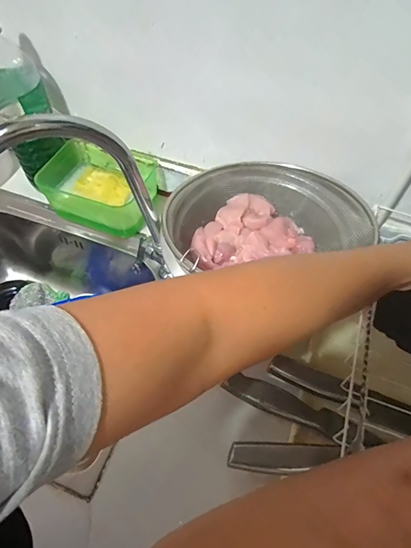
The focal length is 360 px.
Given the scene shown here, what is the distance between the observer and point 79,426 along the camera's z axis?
0.142 metres

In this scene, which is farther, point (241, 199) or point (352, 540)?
point (241, 199)

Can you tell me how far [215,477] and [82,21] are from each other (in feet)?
1.976

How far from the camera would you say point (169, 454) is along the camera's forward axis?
15.97 inches

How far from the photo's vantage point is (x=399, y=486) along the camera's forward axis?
0.789 feet

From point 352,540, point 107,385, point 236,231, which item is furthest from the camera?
point 236,231

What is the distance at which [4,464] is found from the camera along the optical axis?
12.3 centimetres

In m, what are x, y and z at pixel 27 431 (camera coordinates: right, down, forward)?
(-0.064, 0.057, 0.128)

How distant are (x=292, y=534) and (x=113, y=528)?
219mm

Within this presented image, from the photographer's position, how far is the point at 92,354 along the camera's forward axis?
15.4cm

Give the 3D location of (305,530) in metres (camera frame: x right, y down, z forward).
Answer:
(0.066, 0.170, 0.236)

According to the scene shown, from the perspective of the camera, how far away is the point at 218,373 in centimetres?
22.3

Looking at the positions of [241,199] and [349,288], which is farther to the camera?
[241,199]

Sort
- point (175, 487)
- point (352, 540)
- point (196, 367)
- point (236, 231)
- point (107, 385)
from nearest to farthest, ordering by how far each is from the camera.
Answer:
point (107, 385) < point (196, 367) < point (352, 540) < point (175, 487) < point (236, 231)

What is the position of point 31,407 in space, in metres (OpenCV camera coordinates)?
(-0.063, 0.049, 0.129)

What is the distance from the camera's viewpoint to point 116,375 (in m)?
0.157

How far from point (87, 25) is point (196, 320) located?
49.3 cm

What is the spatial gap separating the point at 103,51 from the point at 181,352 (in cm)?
49.8

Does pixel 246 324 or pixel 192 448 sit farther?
pixel 192 448

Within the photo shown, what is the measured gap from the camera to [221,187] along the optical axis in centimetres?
49.9

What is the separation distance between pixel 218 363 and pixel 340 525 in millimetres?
139

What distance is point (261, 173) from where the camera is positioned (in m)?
0.487

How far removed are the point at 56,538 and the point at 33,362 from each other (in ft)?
1.061
